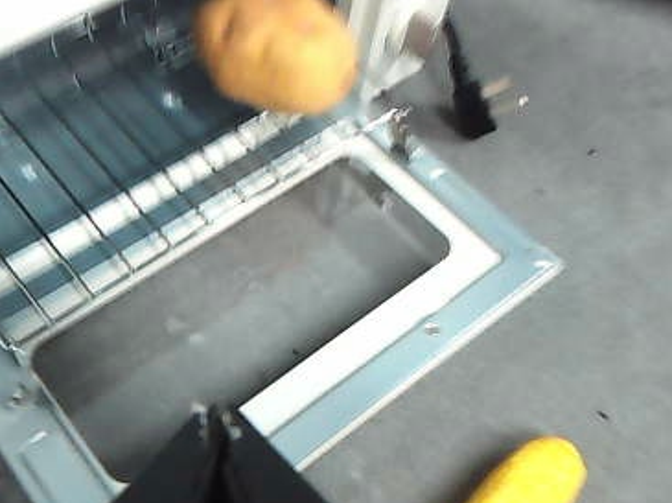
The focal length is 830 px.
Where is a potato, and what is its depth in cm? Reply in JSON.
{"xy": [275, 46], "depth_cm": 39.4}
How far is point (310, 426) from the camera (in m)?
0.397
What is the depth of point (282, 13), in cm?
39.6
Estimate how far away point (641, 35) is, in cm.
62.6
